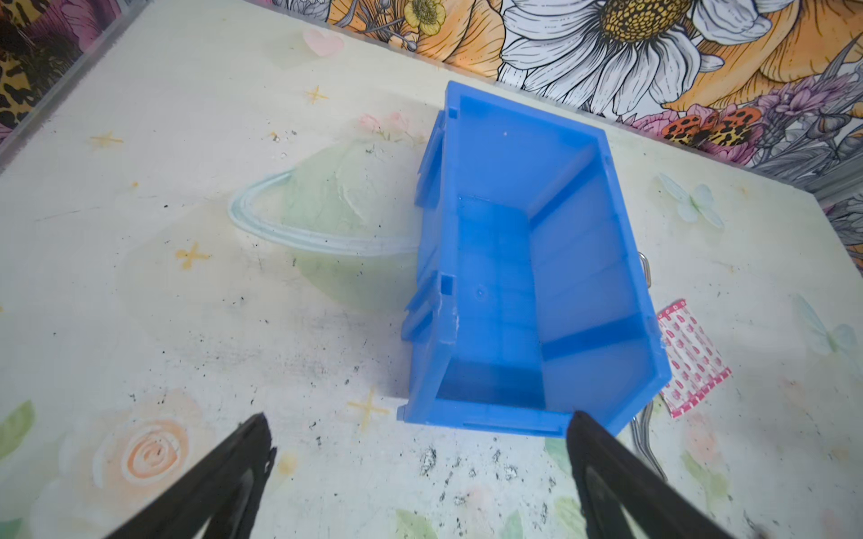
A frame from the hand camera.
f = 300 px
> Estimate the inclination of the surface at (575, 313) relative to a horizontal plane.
about 86°
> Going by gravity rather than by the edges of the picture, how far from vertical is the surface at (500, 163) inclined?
about 6°
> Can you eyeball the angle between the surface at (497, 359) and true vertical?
about 88°
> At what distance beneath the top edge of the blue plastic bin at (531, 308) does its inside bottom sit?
about 11 centimeters
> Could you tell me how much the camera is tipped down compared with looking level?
about 60°
